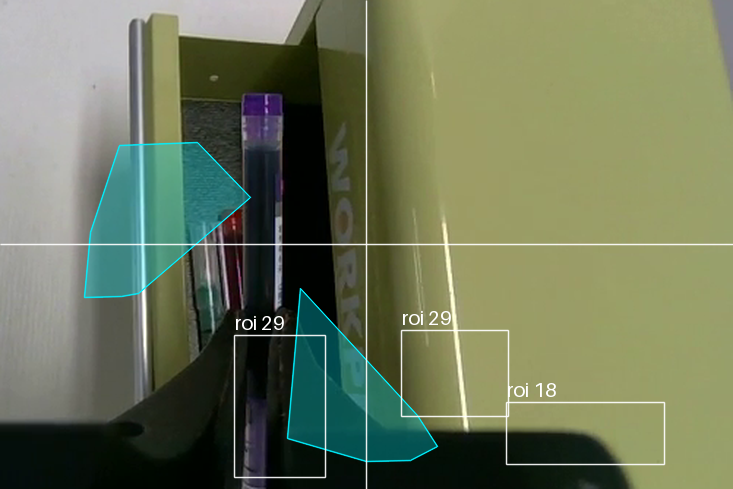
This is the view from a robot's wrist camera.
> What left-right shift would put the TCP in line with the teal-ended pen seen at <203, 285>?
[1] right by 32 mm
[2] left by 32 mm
[2] left by 32 mm
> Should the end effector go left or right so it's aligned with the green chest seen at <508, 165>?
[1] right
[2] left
[1] right
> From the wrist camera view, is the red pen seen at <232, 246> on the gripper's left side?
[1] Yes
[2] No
[1] Yes
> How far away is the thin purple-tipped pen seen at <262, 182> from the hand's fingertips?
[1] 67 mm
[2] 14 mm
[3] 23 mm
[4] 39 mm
[4] 39 mm
